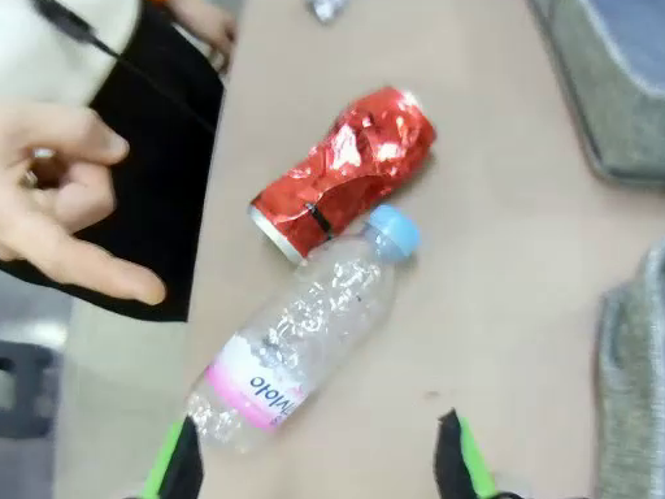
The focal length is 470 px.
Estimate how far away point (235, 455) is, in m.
0.29
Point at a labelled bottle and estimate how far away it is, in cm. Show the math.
Location: (307, 329)
Endpoints: (274, 298), (341, 362)
Size in the image = sqrt((341 - 274)^2 + (362 - 298)^2) = 93 px
Physical size ≈ 5.3 cm
Distance = focal length * physical size / size in the image = 470 * 5.3 / 93 = 26.8 cm
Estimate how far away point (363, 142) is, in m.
0.28
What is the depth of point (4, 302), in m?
1.80
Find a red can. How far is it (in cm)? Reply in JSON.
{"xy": [346, 166], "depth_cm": 27.8}
